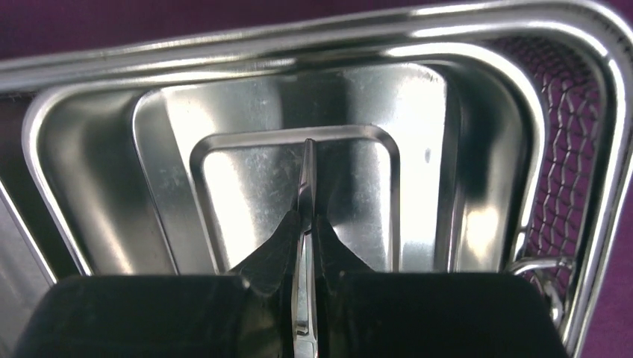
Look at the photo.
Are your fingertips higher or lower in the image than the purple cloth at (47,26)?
In the image, the fingertips appear lower than the purple cloth at (47,26).
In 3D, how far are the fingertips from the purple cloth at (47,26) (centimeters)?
Estimated at 14.0 cm.
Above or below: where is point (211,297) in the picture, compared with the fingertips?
In the picture, point (211,297) is below the fingertips.
